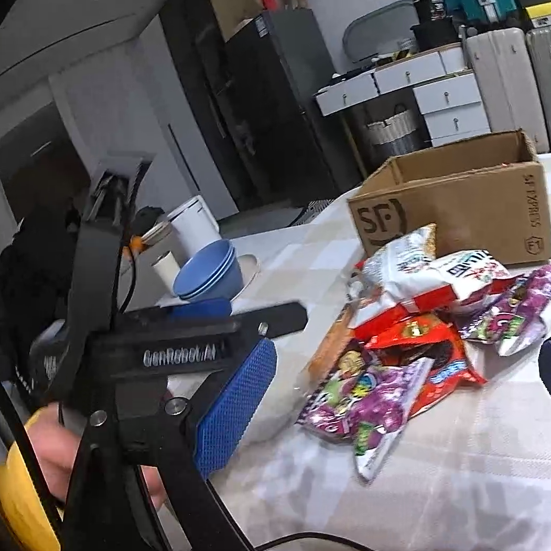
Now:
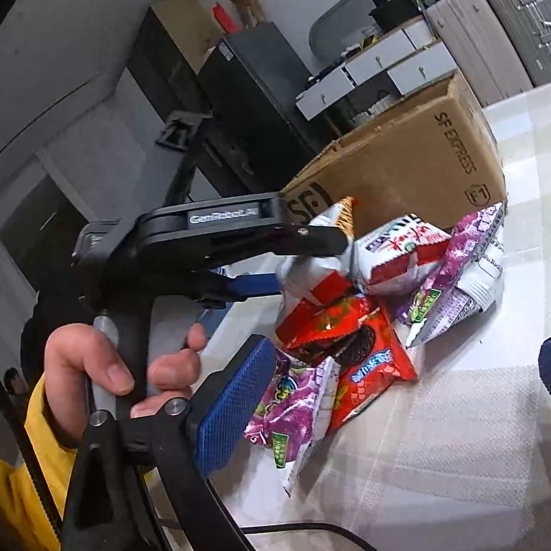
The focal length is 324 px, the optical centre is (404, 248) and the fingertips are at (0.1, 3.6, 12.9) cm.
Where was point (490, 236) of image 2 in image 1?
out of view
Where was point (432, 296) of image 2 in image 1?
[517, 321]
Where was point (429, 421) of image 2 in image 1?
[494, 419]
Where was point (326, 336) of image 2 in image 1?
[414, 341]
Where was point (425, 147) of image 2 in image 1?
[503, 196]
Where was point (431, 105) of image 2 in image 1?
[523, 166]
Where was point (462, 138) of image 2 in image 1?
[539, 199]
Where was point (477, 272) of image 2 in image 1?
out of view
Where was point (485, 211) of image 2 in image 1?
out of view
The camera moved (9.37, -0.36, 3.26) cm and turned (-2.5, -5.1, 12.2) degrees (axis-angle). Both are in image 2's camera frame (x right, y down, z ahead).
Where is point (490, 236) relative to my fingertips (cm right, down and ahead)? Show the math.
Same point in image 1: out of view, so can't triangulate
Estimated depth ~ 17.8 cm
Right of the camera ~ 4.9 cm
Down from the camera ~ -0.7 cm
Offset = (right, down, depth) - fingertips = (4.9, -0.7, 17.8) - (0.1, 3.6, 12.9) = (4.8, -4.3, 4.9) cm
Is that point where the fingertips would close? no
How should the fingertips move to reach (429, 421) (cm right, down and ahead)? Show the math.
Same point in image 1: (494, 419)
Lens distortion: too large to triangulate
Estimated depth ~ 17.8 cm
Right of the camera ~ 1.5 cm
Down from the camera ~ 10.7 cm
Offset = (right, down, depth) - fingertips = (1.5, 10.7, 17.8) - (0.1, 3.6, 12.9) = (1.4, 7.1, 4.9) cm
Is that point where the fingertips would close? no
